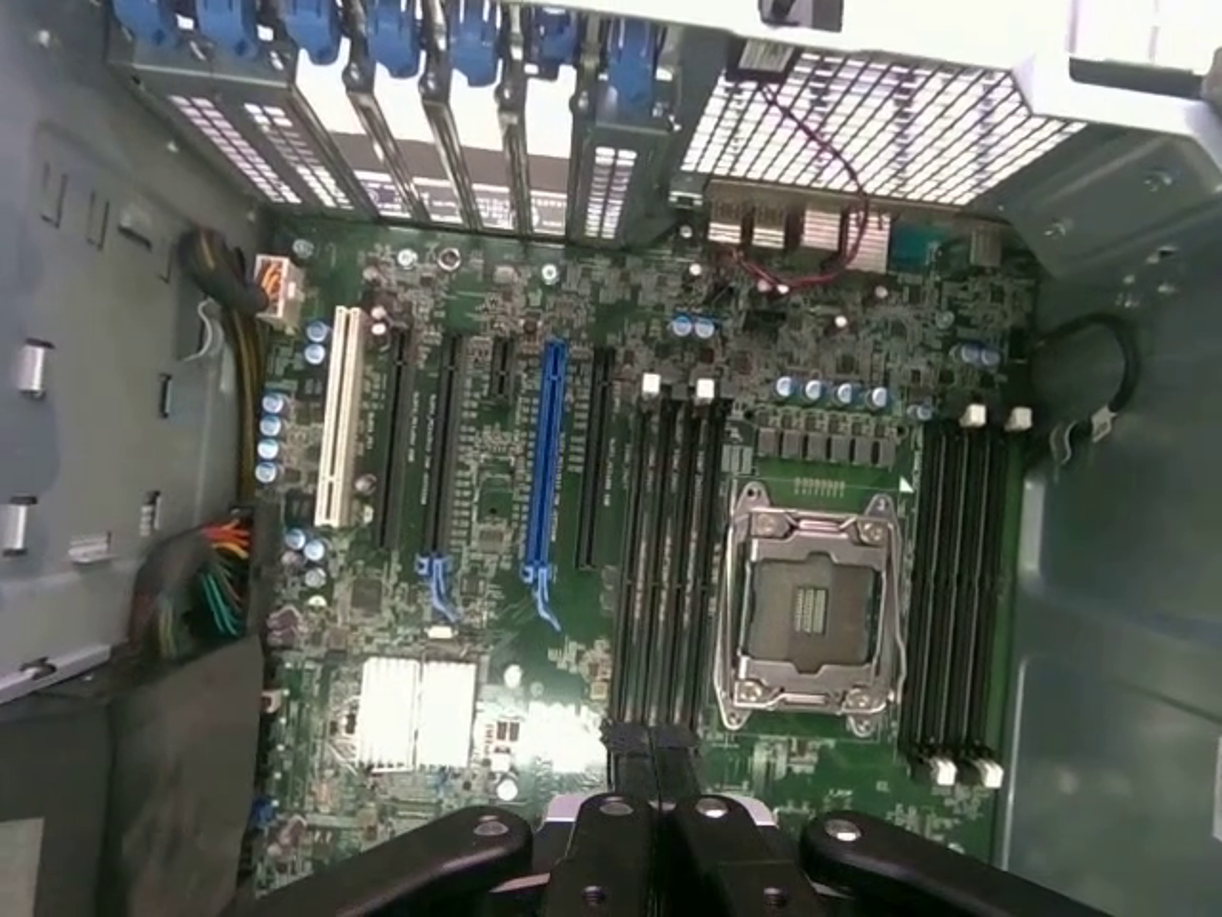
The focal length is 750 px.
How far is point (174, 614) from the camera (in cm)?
23.2
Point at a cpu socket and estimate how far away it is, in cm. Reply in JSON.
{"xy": [808, 612], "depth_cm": 31.4}
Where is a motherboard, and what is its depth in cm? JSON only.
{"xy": [587, 488], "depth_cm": 30.9}
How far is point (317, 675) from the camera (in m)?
0.301
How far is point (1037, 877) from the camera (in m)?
0.298
